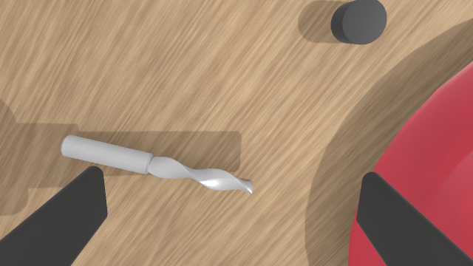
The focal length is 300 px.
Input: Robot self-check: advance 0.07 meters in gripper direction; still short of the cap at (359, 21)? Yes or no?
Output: No.
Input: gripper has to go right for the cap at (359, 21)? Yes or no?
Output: Yes.
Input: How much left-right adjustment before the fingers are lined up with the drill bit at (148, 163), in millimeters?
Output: left: 45
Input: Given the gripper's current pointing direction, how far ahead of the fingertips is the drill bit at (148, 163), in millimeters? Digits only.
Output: 45
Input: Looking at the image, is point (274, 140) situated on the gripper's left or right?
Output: right
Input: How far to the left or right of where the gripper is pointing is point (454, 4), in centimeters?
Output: right: 10.5
